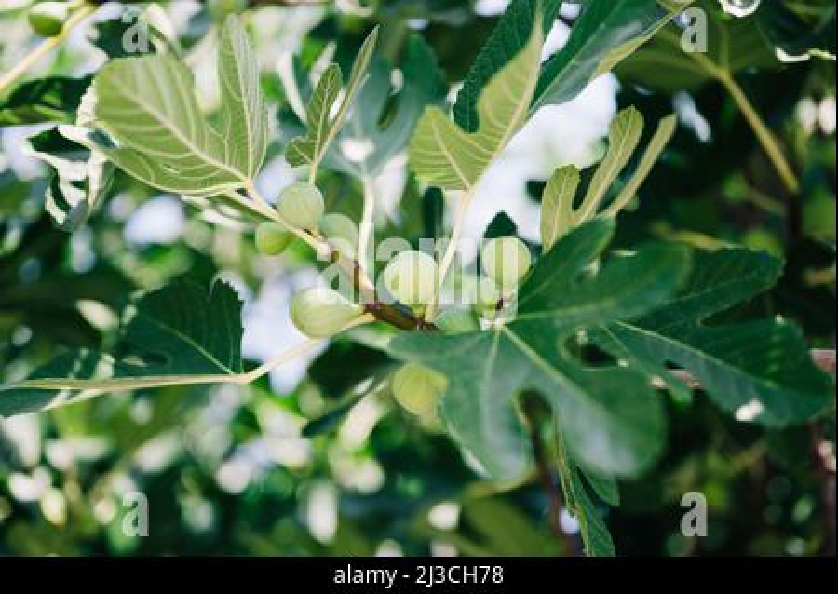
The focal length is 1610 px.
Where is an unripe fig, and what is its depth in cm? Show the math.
Position in the image: (323, 311)
Edges: (291, 313), (362, 311)
Size in the image = sqrt((362 - 291)^2 + (313 - 311)^2) = 71 px
Actual size ≈ 3.1 cm
Depth = focal length * actual size / size in the image = 1610 * 3.1 / 71 = 70.3 cm
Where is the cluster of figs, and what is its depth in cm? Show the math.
Position in the image: (397, 283)
Edges: (256, 235), (494, 319)
Size in the image = sqrt((494 - 256)^2 + (319 - 235)^2) = 252 px
Actual size ≈ 11.3 cm
Depth = focal length * actual size / size in the image = 1610 * 11.3 / 252 = 72.2 cm
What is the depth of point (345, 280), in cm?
74.0
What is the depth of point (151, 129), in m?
0.676
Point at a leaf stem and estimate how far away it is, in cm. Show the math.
Position in the image: (298, 351)
Edges: (235, 382), (373, 315)
Size in the image = sqrt((373 - 235)^2 + (382 - 315)^2) = 153 px
Actual size ≈ 7.3 cm
Depth = focal length * actual size / size in the image = 1610 * 7.3 / 153 = 76.8 cm
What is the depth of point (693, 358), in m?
0.681
